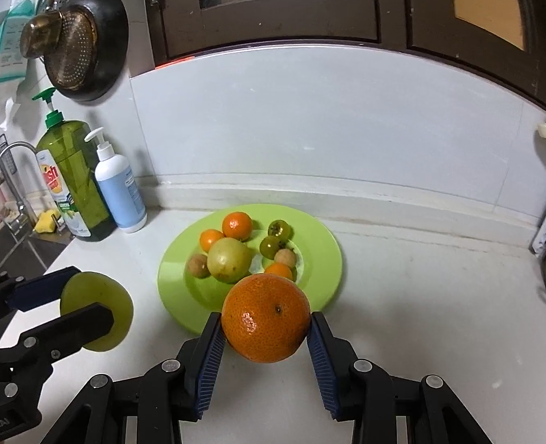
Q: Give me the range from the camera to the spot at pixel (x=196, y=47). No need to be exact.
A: Maybe 33 centimeters.
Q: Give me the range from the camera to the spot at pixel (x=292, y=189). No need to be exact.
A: Maybe 37 centimeters.
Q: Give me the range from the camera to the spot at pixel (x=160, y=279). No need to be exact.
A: Maybe 27 centimeters.
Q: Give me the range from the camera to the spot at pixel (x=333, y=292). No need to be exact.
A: Maybe 24 centimeters.
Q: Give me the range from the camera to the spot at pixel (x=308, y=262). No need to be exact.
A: Maybe 29 centimeters.
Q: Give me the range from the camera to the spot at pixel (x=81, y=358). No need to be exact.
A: Maybe 20 centimeters.
